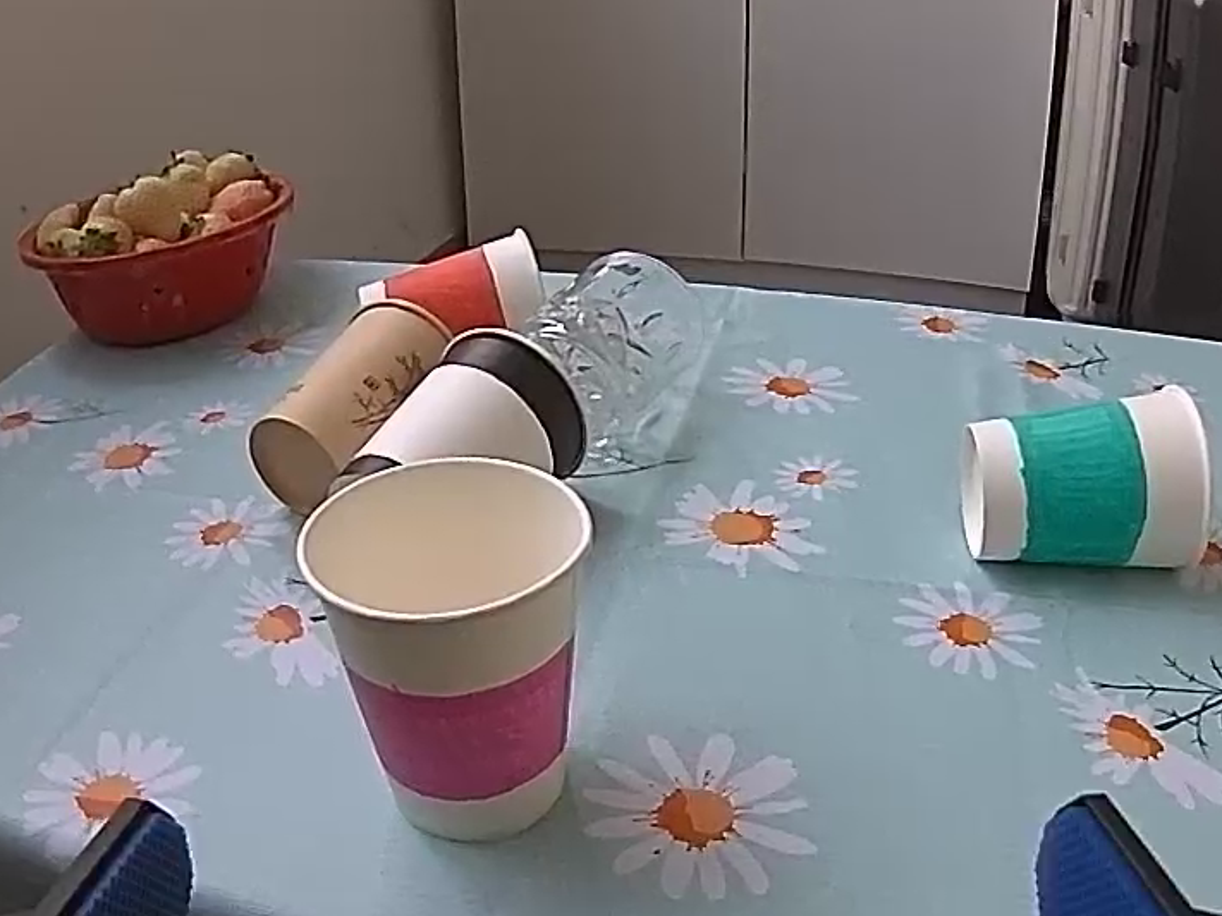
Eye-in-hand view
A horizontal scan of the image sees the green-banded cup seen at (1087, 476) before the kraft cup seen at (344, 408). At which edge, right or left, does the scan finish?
left
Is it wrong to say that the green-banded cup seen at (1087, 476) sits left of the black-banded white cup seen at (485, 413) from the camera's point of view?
yes
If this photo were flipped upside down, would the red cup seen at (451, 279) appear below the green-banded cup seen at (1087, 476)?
yes
